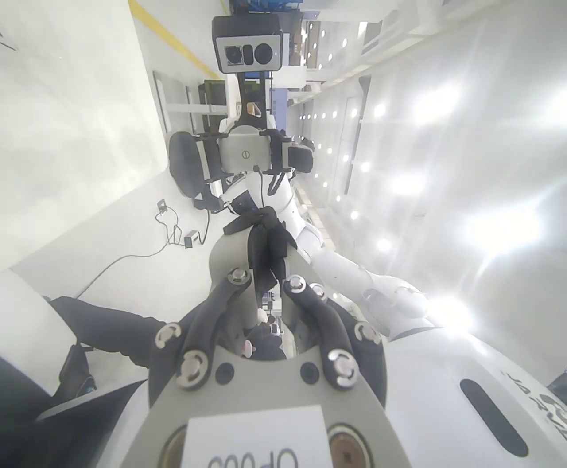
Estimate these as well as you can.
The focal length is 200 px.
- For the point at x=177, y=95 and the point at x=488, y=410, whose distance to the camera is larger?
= point at x=177, y=95
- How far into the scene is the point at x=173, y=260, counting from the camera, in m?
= 1.91
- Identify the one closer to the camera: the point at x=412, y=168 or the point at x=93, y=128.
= point at x=93, y=128
